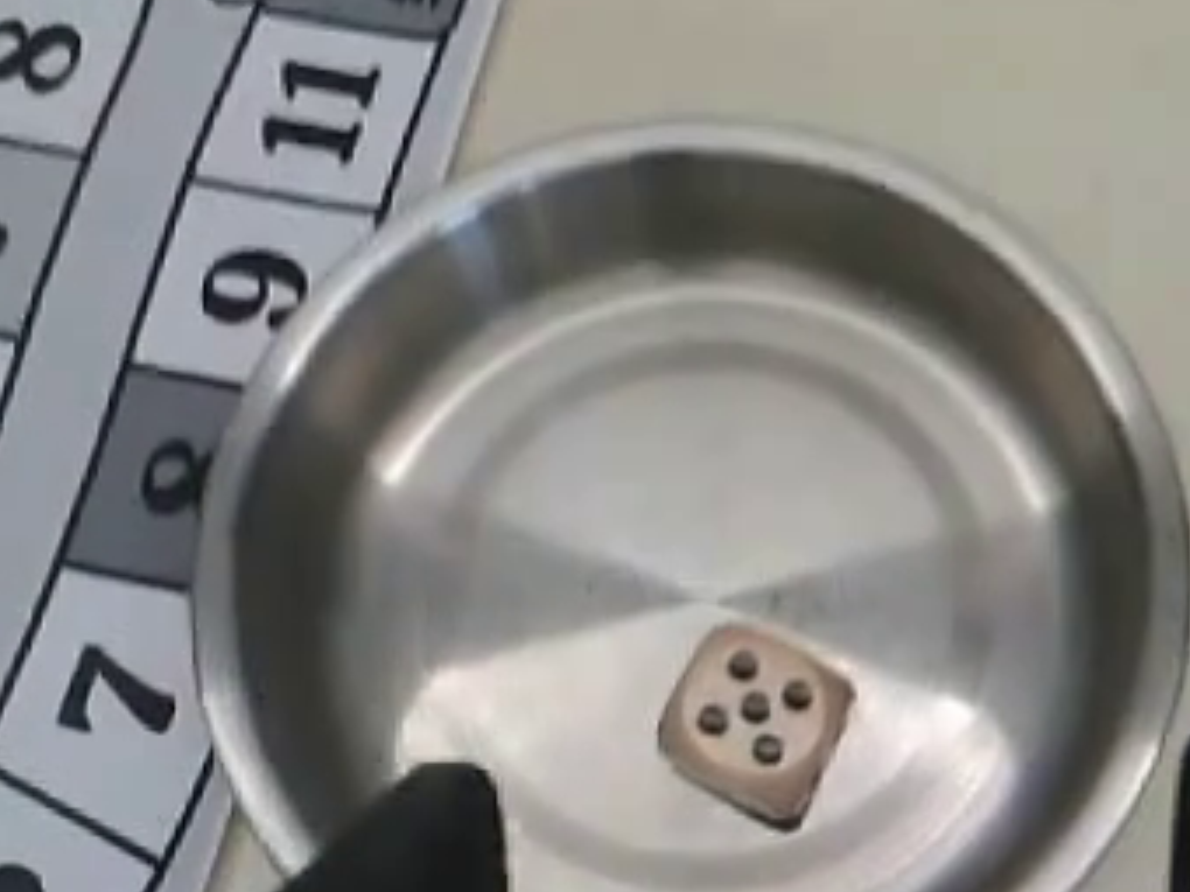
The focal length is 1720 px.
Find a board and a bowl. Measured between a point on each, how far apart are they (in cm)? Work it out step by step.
Board: at (40, 85), depth ≈ 39.8 cm
Bowl: at (659, 397), depth ≈ 36.5 cm
Offset in the image plane ≈ 16.1 cm
Depth offset = 39.8 - 36.5 = 3.3 cm
Straight-line distance = √(offset in the image plane² + depth offset²) = √(16.1² + 3.3²) = 16.4 cm
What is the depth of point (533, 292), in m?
0.36
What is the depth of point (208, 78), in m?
0.40
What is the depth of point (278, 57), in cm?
40.0
